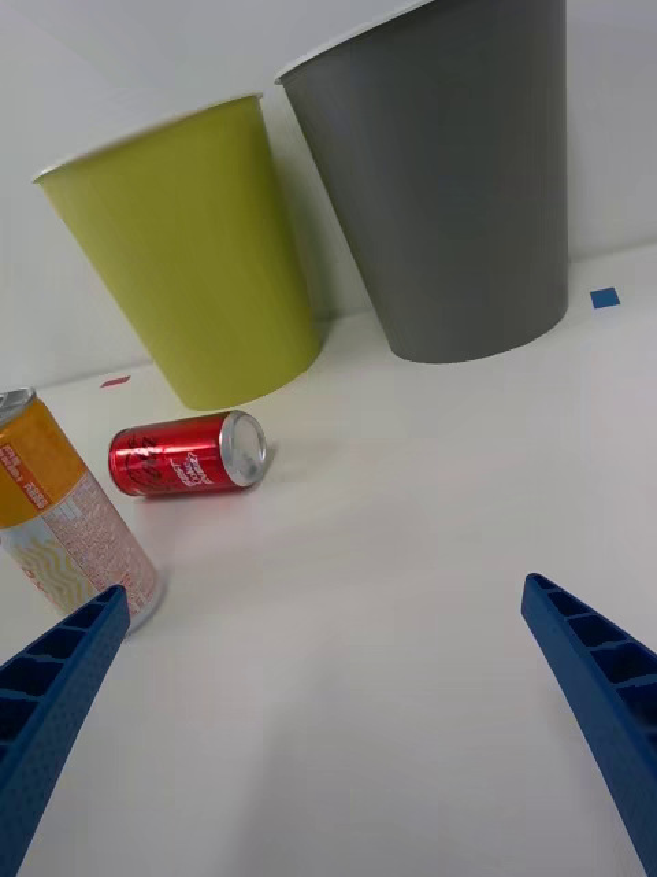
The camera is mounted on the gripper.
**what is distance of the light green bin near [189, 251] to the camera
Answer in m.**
about 0.420 m

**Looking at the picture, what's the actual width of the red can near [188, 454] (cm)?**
about 5.3 cm

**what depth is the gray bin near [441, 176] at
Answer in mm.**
about 346 mm

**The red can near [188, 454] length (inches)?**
about 4.5 in

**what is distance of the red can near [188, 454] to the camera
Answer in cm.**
about 34.8 cm

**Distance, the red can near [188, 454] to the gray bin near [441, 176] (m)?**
about 0.244 m

